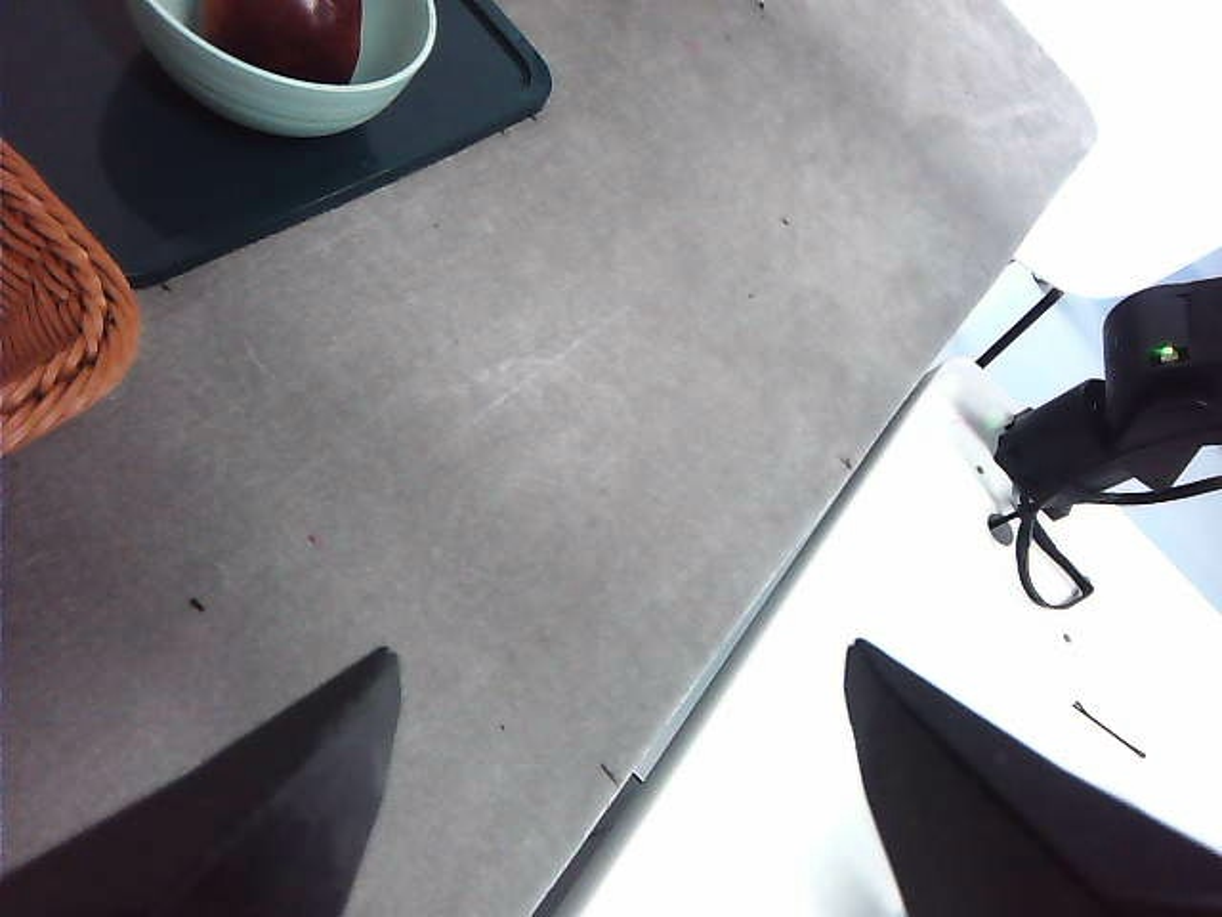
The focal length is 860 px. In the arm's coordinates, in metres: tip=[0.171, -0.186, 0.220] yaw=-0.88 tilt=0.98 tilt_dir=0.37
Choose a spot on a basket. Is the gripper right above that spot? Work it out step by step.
Basket: at (69, 314)
Spot straight below the gripper: (365, 850)
Error right in the picture ≈ -0.115 m
Error up in the picture ≈ 0.126 m
Picture right, in the arm's axes = (cos(yaw), sin(yaw)) = (cos(-0.88), sin(-0.88)) = (0.637, -0.771)
Picture up, in the arm's axes = (-sin(yaw), cos(yaw)) = (0.771, 0.637)
Move = error right × picture right + error up × picture up = -0.115 × (0.637, -0.771) + 0.126 × (0.771, 0.637) = (0.024, 0.169) m
Target = tip + move = (0.171, -0.186) + (0.024, 0.169) = (0.195, -0.017) m
Distance to move = √(0.024² + 0.169²) = 0.171 m
Lined up (within 0.02 m)? 0.171 ≥ 0.02, so no
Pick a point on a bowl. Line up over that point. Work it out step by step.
Bowl: at (273, 104)
Spot straight below the gripper: (365, 850)
Error right in the picture ≈ -0.083 m
Error up in the picture ≈ 0.249 m
Picture right, in the arm's axes = (cos(yaw), sin(yaw)) = (cos(-0.88), sin(-0.88)) = (0.637, -0.771)
Picture up, in the arm's axes = (-sin(yaw), cos(yaw)) = (0.771, 0.637)
Move = error right × picture right + error up × picture up = -0.083 × (0.637, -0.771) + 0.249 × (0.771, 0.637) = (0.139, 0.223) m
Target = tip + move = (0.171, -0.186) + (0.139, 0.223) = (0.310, 0.037) m
Distance to move = √(0.139² + 0.223²) = 0.263 m
Already lined up (within 0.02 m)? 0.263 ≥ 0.02, so no
